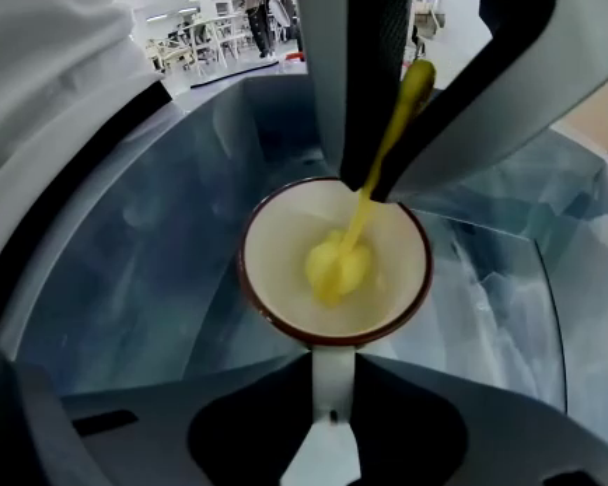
Which is the far one, the spot at pixel (257, 104) or the cream cup at (334, 262)? spot at pixel (257, 104)
Which is at less depth: the spot at pixel (290, 214) or the spot at pixel (385, 378)? spot at pixel (385, 378)
Say the depth of the spot at pixel (362, 188). Report lengths in mm. Number only. 83
How far does the camera sit from the spot at pixel (346, 384)? Report lengths in mm. Number only. 81
Roughly how far is the spot at pixel (290, 214) from the cream cup at (334, 262) in the actual scene? Report lengths in mm. Number only. 36
Give the depth of the spot at pixel (320, 157) relative to the camera. Report lengths in mm. Number only. 197
How far is the spot at pixel (202, 244) from where the picture was taken? Report lengths in mm. Number only. 152
